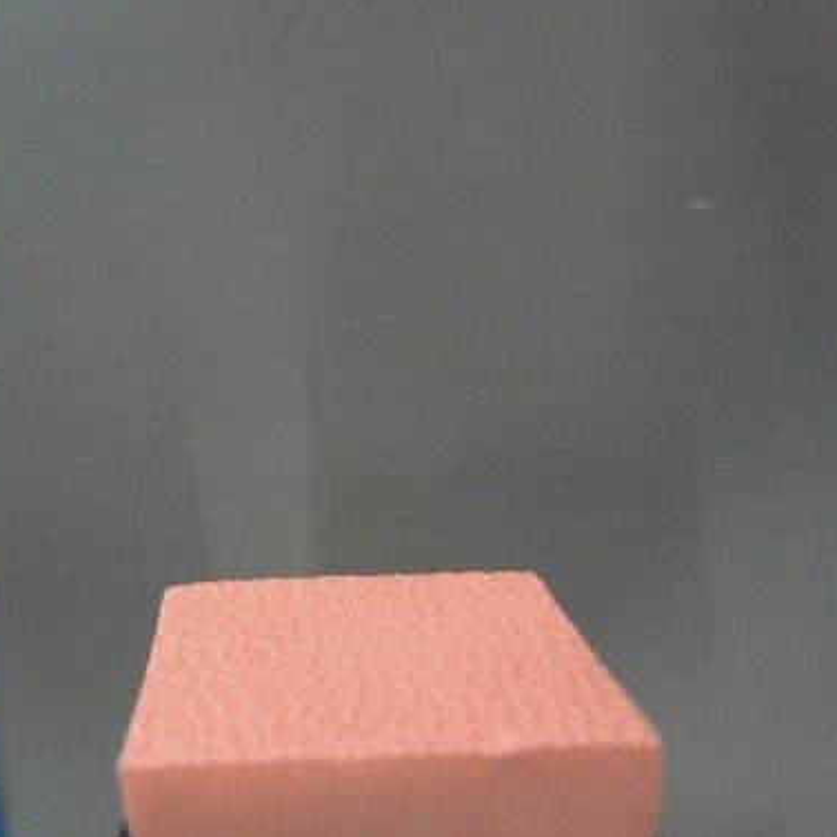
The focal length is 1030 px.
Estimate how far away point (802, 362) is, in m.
0.227
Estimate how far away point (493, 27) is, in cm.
22.5
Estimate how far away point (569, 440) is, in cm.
22.8
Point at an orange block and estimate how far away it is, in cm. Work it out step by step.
Position in the image: (389, 773)
Opposite edges: (120, 772), (660, 772)
Apparent size = 660 - 120 = 540 px
Real size ~ 6.4 cm
Depth = focal length * real size / apparent size = 1030 * 6.4 / 540 = 12.2 cm
